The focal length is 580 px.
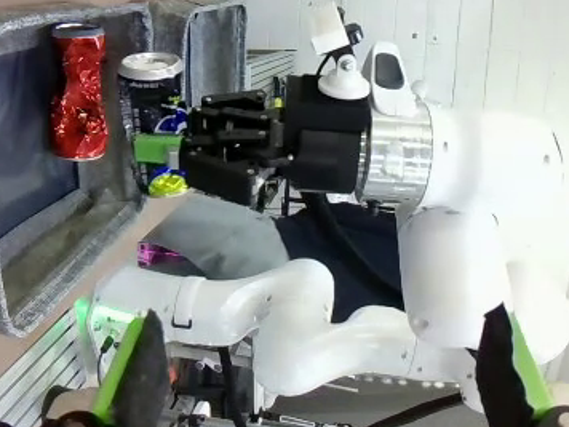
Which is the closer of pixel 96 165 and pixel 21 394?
pixel 96 165

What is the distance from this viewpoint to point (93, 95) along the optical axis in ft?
1.69

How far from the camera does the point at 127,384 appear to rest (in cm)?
11.7

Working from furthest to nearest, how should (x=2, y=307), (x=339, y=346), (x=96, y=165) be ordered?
(x=339, y=346) > (x=96, y=165) > (x=2, y=307)

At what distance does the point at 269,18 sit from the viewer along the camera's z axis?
3.43 meters

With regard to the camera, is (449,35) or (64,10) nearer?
(64,10)

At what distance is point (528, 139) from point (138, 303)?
685 millimetres

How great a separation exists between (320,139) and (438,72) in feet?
10.32

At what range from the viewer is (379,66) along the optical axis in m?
0.44

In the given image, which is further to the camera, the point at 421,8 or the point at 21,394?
the point at 421,8

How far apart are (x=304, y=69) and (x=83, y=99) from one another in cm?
310.1

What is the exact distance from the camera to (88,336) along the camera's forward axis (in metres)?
0.91

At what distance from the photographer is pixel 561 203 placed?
338.7 centimetres

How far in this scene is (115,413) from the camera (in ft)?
0.36

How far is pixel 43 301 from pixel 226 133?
0.639 ft

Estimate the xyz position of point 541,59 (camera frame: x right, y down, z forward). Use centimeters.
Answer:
(154.8, -90.7, 317.9)

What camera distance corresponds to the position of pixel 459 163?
0.43m

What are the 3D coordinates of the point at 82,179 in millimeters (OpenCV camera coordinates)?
(-216, -34, 596)

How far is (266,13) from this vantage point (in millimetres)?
3427

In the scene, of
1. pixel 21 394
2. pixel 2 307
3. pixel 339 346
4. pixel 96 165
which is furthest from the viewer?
pixel 339 346

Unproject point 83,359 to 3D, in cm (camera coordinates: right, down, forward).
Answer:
(-33.9, 25.0, 92.7)

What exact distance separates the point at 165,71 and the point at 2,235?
0.680 ft

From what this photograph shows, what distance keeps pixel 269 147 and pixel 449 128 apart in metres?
0.14
